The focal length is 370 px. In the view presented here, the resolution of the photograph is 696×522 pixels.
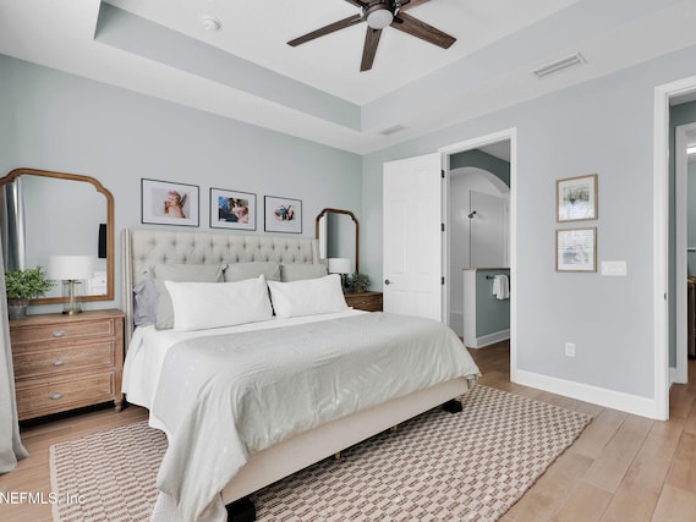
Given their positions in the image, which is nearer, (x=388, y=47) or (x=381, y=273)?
(x=388, y=47)

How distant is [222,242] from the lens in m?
3.68

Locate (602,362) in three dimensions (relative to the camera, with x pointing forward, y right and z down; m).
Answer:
(3.07, 2.07, 0.82)

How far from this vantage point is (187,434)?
1604 mm

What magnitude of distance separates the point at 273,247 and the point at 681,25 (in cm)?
364

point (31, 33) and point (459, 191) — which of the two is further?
point (459, 191)

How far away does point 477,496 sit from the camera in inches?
72.2

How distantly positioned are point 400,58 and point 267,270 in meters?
2.30

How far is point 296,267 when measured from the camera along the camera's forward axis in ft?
12.6

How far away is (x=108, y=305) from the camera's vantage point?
311 centimetres

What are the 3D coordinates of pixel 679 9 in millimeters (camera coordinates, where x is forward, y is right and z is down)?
(2235, 1953, -1487)

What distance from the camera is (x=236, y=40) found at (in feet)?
9.94

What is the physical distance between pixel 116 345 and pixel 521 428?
299 cm

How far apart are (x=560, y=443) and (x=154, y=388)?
2583 mm

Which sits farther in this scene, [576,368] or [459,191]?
[459,191]

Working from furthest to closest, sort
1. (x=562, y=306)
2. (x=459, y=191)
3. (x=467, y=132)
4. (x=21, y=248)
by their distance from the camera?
(x=459, y=191), (x=467, y=132), (x=562, y=306), (x=21, y=248)

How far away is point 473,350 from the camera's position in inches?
190

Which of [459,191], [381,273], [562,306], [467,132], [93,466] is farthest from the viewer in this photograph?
[459,191]

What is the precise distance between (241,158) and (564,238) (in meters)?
3.21

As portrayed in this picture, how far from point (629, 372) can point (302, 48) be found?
12.2ft

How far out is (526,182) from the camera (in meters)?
3.50

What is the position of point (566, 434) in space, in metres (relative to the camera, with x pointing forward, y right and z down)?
(2.50, 1.45, 1.15)

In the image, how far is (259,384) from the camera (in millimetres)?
1721
